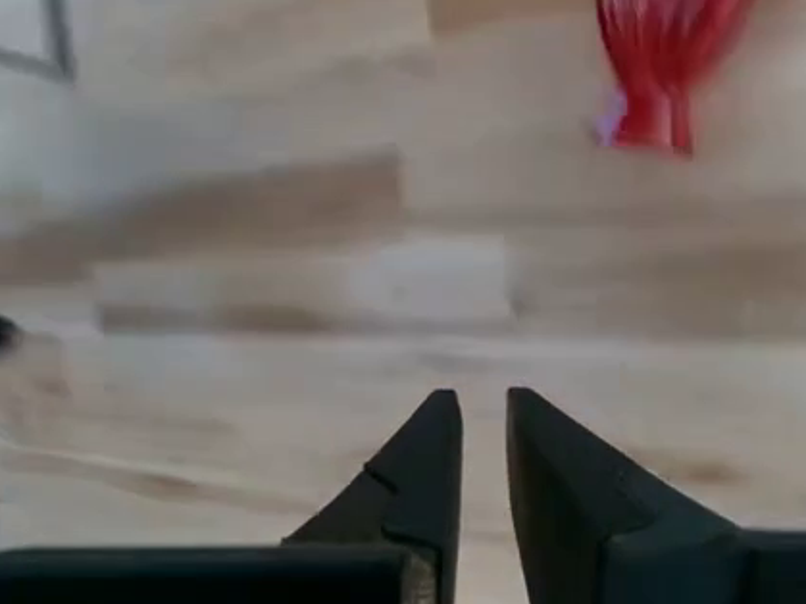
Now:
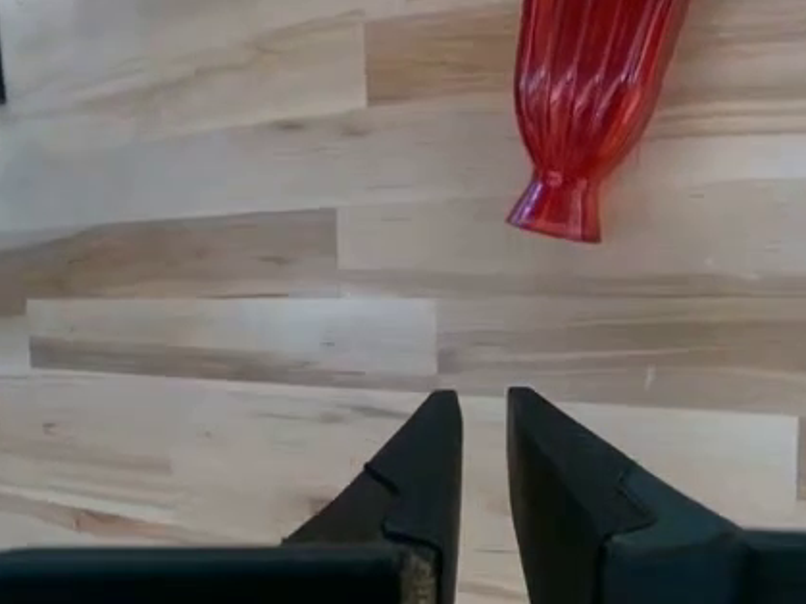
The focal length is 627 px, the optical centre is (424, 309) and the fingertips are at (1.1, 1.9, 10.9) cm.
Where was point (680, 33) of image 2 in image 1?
out of view
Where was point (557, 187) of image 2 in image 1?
[644, 102]
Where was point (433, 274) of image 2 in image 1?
[506, 207]
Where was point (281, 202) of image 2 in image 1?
[342, 144]
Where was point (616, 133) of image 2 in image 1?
[709, 37]
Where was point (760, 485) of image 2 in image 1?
out of view
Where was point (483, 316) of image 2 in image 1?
[561, 250]
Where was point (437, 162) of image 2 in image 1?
[509, 87]
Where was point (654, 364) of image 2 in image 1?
[756, 294]
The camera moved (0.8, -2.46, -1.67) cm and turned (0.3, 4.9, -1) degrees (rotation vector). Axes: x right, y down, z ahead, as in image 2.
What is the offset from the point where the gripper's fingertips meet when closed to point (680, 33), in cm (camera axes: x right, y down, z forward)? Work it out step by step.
Match in image 1: out of view, so can't triangulate
Depth ≈ 23.0 cm
Right of the camera = (x − centre x) × depth ÷ focal length = (680 − 424) × 23.0 ÷ 627 = 9.4 cm
Down from the camera = (y − centre y) × depth ÷ focal length = (33 − 309) × 23.0 ÷ 627 = -10.1 cm
From the fingertips = (right, down, depth) − fingertips = (9.4, -10.1, 23.0) − (1.1, 1.9, 10.9) = (8.3, -12.0, 12.1) cm
Between the fingers? no
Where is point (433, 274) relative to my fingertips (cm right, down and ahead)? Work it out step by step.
Match in image 1: (506, 207)
Lens distortion: small
Corrected for the turn = (506, 207) rotated by (-0.3, -4.9, 1) degrees = (454, 212)
Shift in y = 212 − 274 = -62 px
Pixels from centre = 212 − 309 = -97 px
Depth = (focal length × move down − pixels from centre × move ahead) ÷ shift = (627 × (-2.46) − (-97) × (-1.67)) ÷ (-62) = (-1542.42 − 161.99) ÷ (-62) = -1704.41 ÷ (-62) = 27.5 cm
Right of the camera = (x − centre x) × depth ÷ focal length = (433 − 424) × 27.5 ÷ 627 = 0.4 cm
Down from the camera = (y − centre y) × depth ÷ focal length = (274 − 309) × 27.5 ÷ 627 = -1.5 cm
From the fingertips = (right, down, depth) − fingertips = (0.4, -1.5, 27.5) − (1.1, 1.9, 10.9) = (-0.7, -3.4, 16.6) cm
Between the fingers? no
